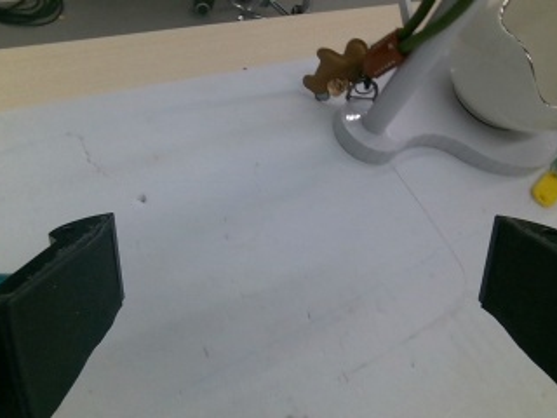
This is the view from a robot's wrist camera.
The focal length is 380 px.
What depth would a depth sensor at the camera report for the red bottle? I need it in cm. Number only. can't see any red bottle
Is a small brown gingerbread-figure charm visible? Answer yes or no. yes
